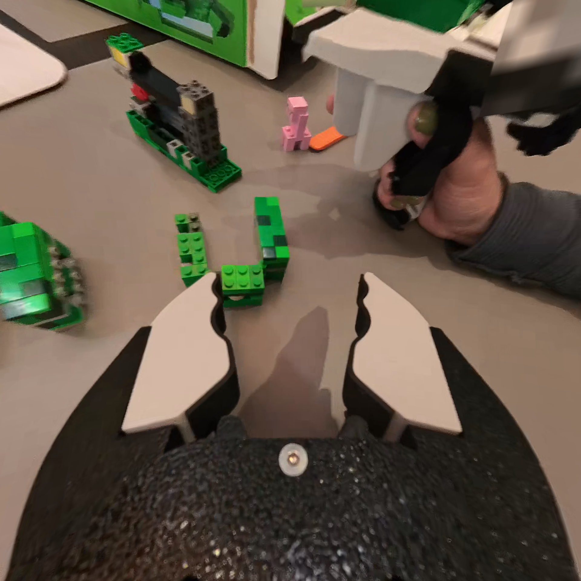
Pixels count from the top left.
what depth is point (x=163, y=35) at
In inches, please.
11 inches

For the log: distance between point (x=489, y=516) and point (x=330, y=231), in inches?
7 inches

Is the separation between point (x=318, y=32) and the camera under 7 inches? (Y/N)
Y

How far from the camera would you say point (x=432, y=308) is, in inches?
7 inches

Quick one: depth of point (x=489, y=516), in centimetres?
4 centimetres

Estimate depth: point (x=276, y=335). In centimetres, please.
16 centimetres

